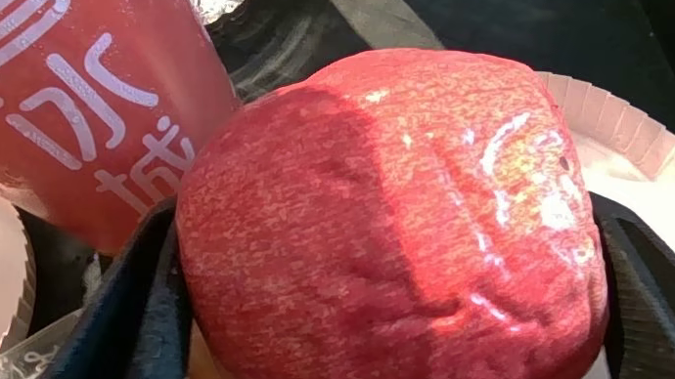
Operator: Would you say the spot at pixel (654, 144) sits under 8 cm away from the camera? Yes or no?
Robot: No
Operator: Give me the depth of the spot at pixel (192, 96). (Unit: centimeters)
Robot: 14.6
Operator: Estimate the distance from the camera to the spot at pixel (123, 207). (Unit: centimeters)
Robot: 15.0
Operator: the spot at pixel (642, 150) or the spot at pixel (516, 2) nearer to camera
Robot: spot at pixel (642, 150)
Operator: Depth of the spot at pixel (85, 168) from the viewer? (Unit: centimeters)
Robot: 13.5
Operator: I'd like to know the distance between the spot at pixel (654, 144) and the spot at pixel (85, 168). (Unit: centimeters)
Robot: 13.6
